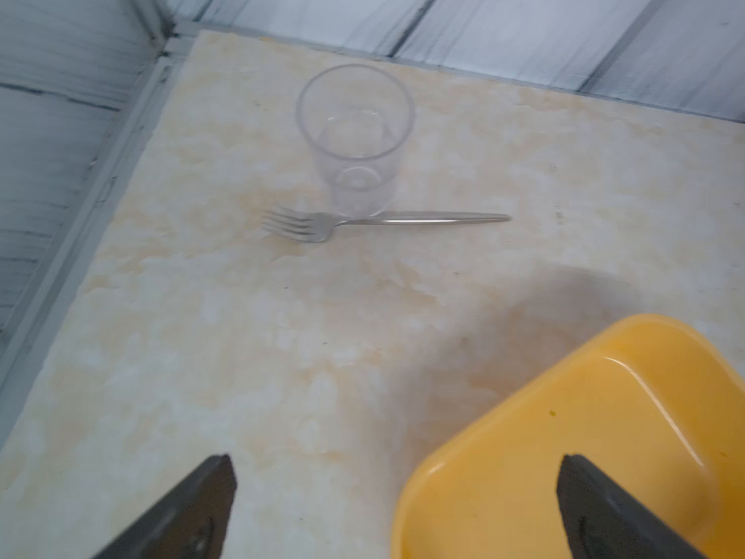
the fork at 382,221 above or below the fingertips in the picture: above
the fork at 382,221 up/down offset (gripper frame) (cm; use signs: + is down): 2
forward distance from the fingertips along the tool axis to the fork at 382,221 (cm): 24
